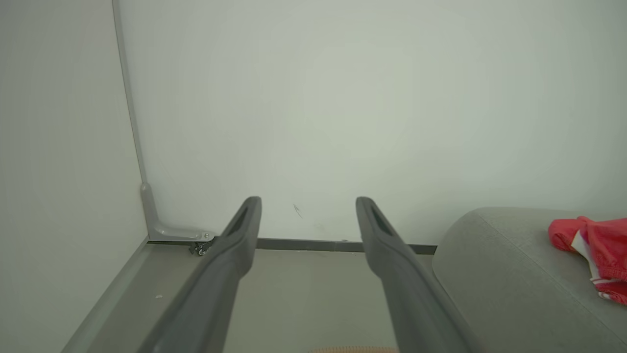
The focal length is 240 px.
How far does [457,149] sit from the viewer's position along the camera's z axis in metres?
0.803

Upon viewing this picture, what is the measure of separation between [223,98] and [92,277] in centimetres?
56.2

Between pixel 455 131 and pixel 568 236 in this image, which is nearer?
pixel 568 236

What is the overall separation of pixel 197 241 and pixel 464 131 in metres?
0.986

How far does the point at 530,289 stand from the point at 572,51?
29.05 inches

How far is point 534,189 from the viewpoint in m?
0.891

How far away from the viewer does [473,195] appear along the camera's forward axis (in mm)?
895

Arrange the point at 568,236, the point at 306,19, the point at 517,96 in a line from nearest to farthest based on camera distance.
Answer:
the point at 568,236
the point at 306,19
the point at 517,96

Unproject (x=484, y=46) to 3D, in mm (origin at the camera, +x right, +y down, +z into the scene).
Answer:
(485, -406, 656)

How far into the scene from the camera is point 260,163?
0.781 metres

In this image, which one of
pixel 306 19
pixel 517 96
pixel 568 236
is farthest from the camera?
pixel 517 96

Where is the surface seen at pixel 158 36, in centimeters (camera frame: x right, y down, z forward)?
(-41.6, -40.7, 61.3)

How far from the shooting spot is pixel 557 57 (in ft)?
2.195

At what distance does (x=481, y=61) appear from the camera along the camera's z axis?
674 millimetres

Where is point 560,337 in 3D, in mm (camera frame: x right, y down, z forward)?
(428, 260, 384)

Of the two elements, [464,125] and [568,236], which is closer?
[568,236]

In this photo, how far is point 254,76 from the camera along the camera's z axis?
2.201 feet

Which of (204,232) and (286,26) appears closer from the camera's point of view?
(286,26)

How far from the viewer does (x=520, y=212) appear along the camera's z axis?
0.625 meters

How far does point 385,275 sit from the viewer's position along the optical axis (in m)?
0.074

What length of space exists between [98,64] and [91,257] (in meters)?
0.459

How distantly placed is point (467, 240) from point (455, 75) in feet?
1.575

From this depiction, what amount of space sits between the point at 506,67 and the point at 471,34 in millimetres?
156
